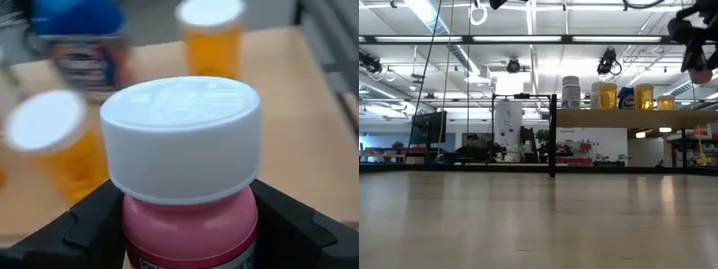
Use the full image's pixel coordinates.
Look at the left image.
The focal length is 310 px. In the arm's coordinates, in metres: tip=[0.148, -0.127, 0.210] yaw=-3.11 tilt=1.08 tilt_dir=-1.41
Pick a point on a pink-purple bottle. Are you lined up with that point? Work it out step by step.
Pink-purple bottle: at (180, 148)
Going straight down, the gripper lands at: (185, 183)
Error right in the image: about 0.005 m
Error up in the image: about -0.017 m (as if seen from straight overhead; perspective puts the point's pixel above the landing spot)
Image right, in the arm's axes = (cos(yaw), sin(yaw)) = (cos(-3.11), sin(-3.11)) = (-1.000, -0.032)
Image up, in the arm's axes = (-sin(yaw), cos(yaw)) = (0.032, -1.000)
Move = error right * image right + error up * image up = 0.005 * (-1.000, -0.032) + (-0.017) * (0.032, -1.000) = (-0.006, 0.017) m
Goal = tip + move = (0.148, -0.127) + (-0.006, 0.017) = (0.142, -0.110) m
Distance to move = sqrt((-0.006)^2 + 0.017^2) = 0.018 m
Lined up (within 0.02 m)? 0.018 < 0.02, so yes
